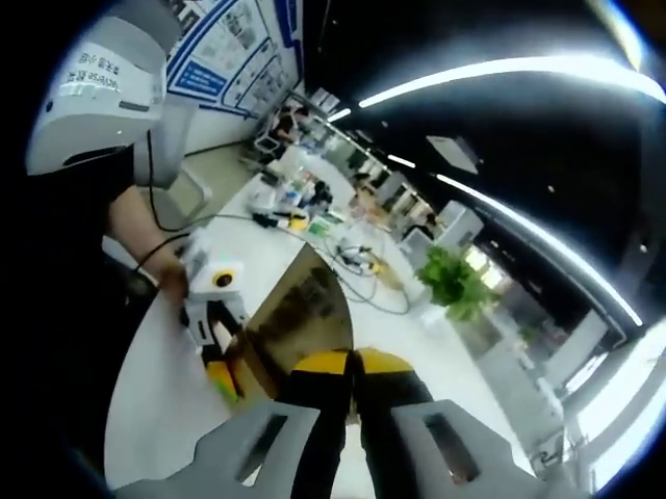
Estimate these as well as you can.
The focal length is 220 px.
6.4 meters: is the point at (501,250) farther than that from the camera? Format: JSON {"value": false}
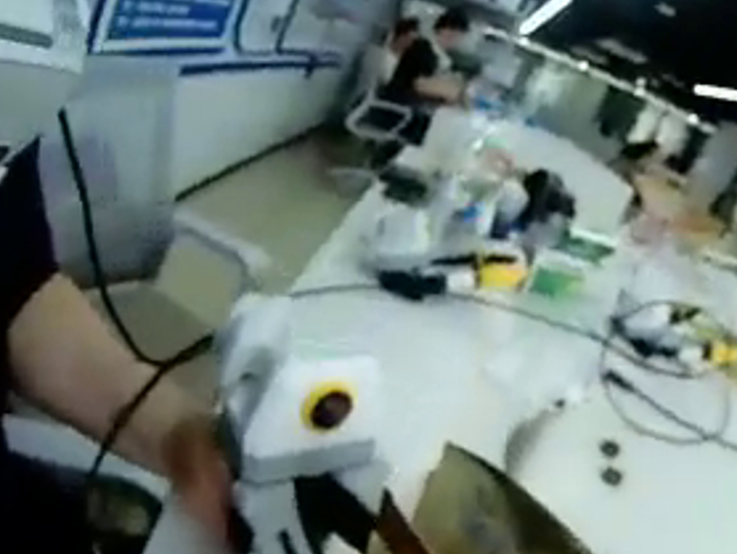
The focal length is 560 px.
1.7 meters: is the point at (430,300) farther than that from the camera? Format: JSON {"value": false}
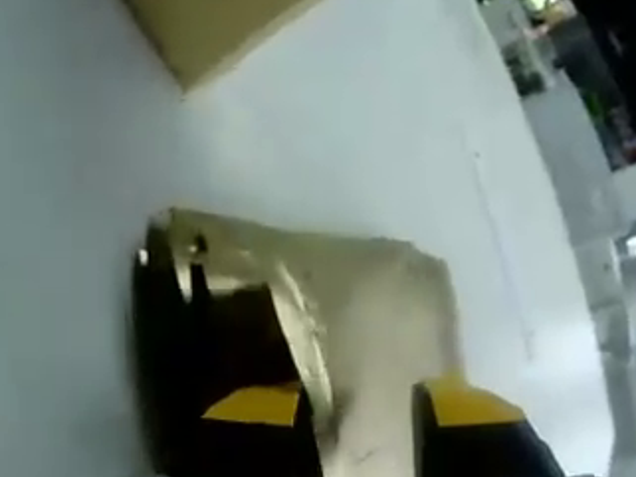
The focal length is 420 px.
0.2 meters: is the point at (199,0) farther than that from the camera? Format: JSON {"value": false}
